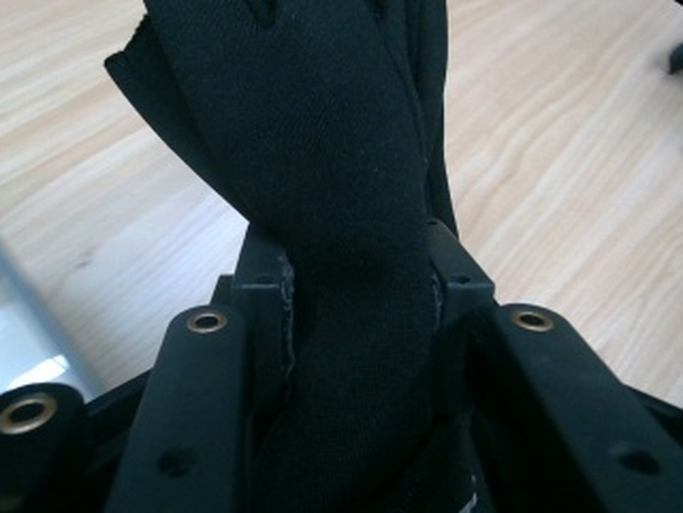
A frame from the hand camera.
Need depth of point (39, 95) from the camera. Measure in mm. 284 mm
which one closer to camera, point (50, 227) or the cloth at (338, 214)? The cloth at (338, 214)
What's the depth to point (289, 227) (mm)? 90 mm
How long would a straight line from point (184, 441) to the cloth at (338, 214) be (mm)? 48 mm
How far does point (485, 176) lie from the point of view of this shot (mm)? 314 mm
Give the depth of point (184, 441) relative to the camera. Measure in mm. 52 mm
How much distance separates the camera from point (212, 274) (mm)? 253 mm
